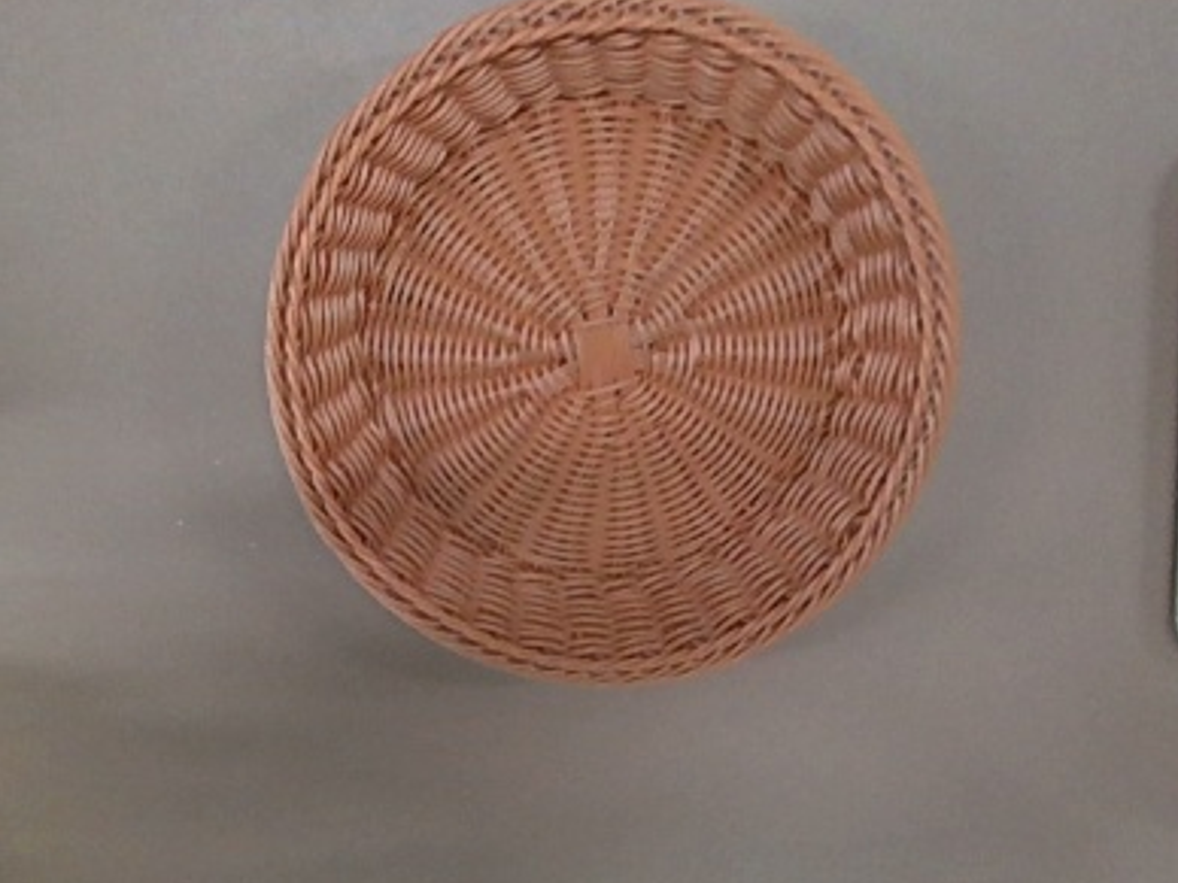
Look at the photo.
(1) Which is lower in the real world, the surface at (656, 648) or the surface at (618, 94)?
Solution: surface at (618, 94)
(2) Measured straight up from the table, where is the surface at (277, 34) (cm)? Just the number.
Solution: 0.0
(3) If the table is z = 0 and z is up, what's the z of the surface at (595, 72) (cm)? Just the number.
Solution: 3.2
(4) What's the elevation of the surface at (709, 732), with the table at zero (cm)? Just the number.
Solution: 0.0
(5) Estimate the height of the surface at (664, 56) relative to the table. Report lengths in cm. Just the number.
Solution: 4.2
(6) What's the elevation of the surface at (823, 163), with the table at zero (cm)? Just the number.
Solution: 3.8
